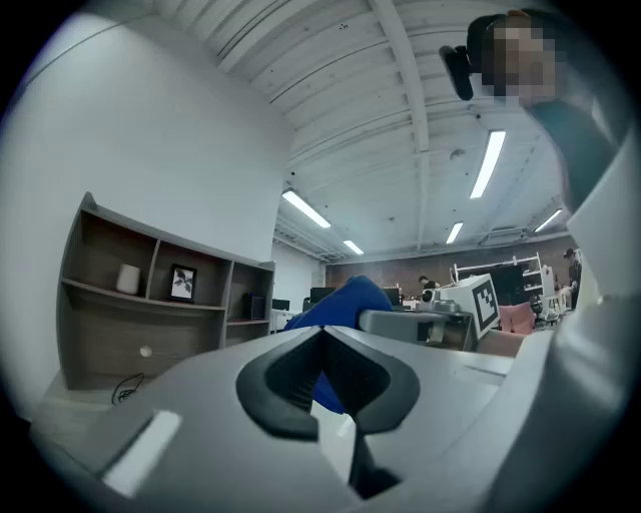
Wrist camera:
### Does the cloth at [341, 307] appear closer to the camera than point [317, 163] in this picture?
Yes

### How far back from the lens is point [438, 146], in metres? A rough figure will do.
1.47 metres.

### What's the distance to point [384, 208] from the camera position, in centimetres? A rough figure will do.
Roughly 298 centimetres from the viewpoint.

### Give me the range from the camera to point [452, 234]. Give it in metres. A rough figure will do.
Close to 2.92 metres.

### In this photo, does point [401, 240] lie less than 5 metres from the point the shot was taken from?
Yes

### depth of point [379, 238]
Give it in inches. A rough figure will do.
The depth is 170 inches.

